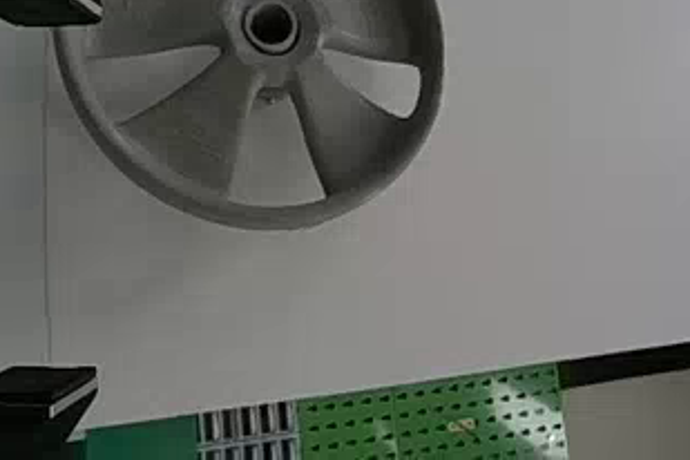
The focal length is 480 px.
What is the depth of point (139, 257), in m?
0.417
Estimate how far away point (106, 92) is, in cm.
43.0
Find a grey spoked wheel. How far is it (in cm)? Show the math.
Pixel: (273, 27)
Edges: (63, 77), (441, 77)
Size in pixels = 441 - 63 = 378 px
True size ~ 27.5 cm
Distance = focal length * true size / size in pixels = 480 * 27.5 / 378 = 34.9 cm
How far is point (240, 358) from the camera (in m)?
0.420
